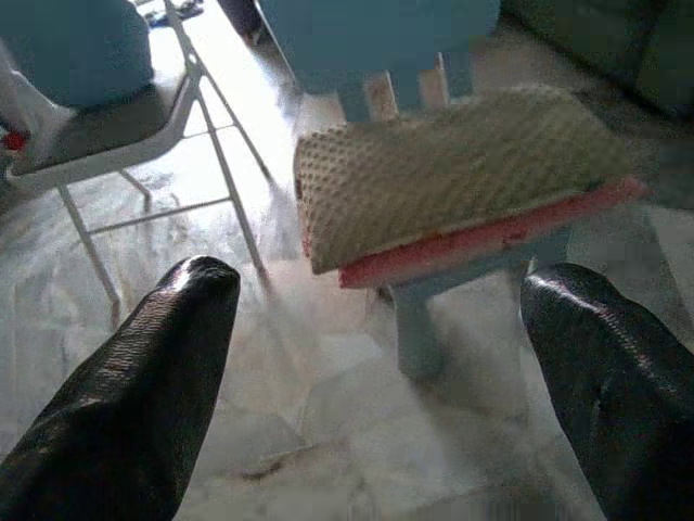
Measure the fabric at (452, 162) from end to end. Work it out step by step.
Physical size ≈ 41.1 cm
Edge pixels: (299, 209), (596, 120)
Apparent size = √((596 − 299)² + (209 − 120)²) = 310 px
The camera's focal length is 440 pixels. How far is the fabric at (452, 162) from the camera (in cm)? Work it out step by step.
Distance from the camera = focal length × physical size ÷ apparent size = 440 × 41.1 ÷ 310 = 58.3 cm
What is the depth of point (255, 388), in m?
0.89
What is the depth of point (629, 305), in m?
0.08
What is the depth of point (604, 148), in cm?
53.9
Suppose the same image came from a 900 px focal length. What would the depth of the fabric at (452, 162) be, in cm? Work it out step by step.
Distance from the camera = focal length × physical size ÷ apparent size = 900 × 41.1 ÷ 310 = 119.3 cm
